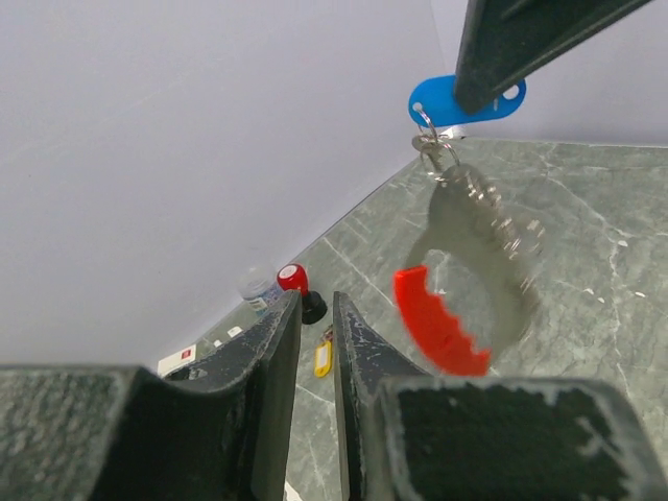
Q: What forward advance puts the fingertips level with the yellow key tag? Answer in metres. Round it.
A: 0.13
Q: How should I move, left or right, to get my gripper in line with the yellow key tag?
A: left
